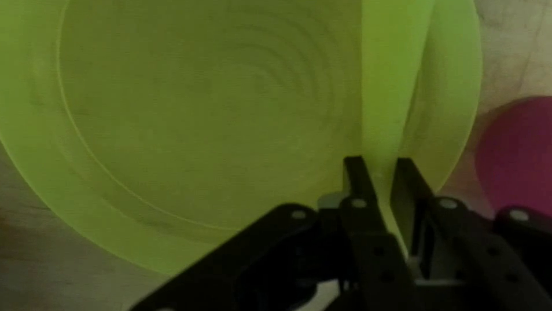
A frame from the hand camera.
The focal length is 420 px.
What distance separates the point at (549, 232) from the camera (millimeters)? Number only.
109
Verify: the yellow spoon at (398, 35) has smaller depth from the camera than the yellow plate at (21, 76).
Yes.
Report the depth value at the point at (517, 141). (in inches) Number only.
6.8
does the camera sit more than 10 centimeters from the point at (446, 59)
Yes.
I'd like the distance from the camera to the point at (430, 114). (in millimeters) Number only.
185
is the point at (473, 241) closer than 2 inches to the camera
No.
